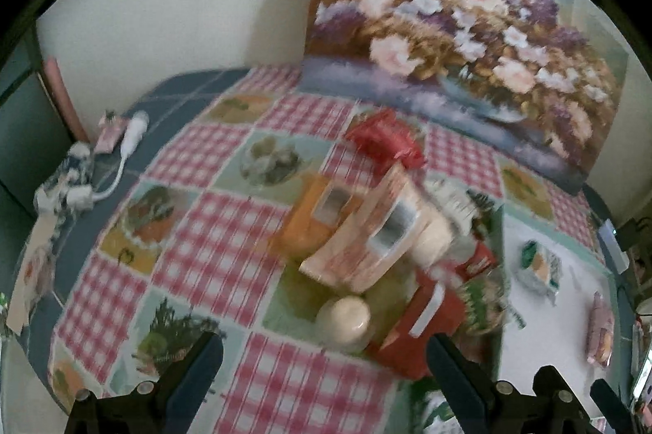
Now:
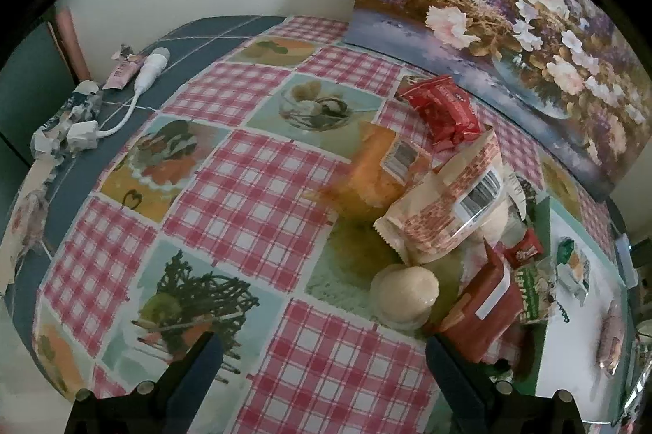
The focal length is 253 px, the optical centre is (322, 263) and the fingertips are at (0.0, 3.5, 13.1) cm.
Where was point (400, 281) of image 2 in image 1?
[332, 311]
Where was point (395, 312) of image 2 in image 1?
[336, 338]
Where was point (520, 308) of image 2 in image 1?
[456, 322]
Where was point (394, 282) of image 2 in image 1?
[329, 313]
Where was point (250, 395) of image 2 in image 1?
[223, 411]
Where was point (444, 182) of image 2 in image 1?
[362, 220]
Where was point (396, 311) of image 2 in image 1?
[336, 337]
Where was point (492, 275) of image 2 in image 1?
[420, 296]
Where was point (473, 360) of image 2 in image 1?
[415, 376]
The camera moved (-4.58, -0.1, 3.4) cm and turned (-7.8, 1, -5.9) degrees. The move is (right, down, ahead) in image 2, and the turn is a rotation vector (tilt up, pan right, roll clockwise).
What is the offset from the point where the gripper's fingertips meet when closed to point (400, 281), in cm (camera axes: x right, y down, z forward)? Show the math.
Same point in image 1: (332, 311)
Lens distortion: small
Without the rotation = (332, 311) rotated by (7.8, -1, 5.9) degrees = (324, 277)
Parallax in x = 324 − 400 = -76 px
Pixels from centre = 324 − 322 = 2 px
Depth = (focal length × move right − pixels from centre × move ahead) ÷ parallax = (253 × (-4.58) − 2 × 3.4) ÷ (-76) = (-1158.74 − 6.8) ÷ (-76) = -1165.54 ÷ (-76) = 15.3 cm
Right of the camera ≈ 4.9 cm
Down from the camera ≈ 1.1 cm
From the fingertips = (right, down, depth) − fingertips = (4.9, 1.1, 15.3) − (0.0, 3.5, 13.1) = (4.9, -2.4, 2.2) cm
Between the fingers? no
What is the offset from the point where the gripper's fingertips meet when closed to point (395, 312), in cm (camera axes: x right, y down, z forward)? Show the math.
Same point in image 1: (336, 338)
Lens distortion: small
Without the rotation = (336, 338) rotated by (7.8, -1, 5.9) degrees = (325, 303)
Parallax in x = 325 − 395 = -70 px
Pixels from centre = 325 − 322 = 3 px
Depth = (focal length × move right − pixels from centre × move ahead) ÷ parallax = (253 × (-4.58) − 3 × 3.4) ÷ (-70) = (-1158.74 − 10.2) ÷ (-70) = -1168.94 ÷ (-70) = 16.7 cm
Right of the camera ≈ 5.0 cm
Down from the camera ≈ 3.4 cm
From the fingertips = (right, down, depth) − fingertips = (5.0, 3.4, 16.7) − (0.0, 3.5, 13.1) = (5.0, -0.1, 3.6) cm
Between the fingers? no
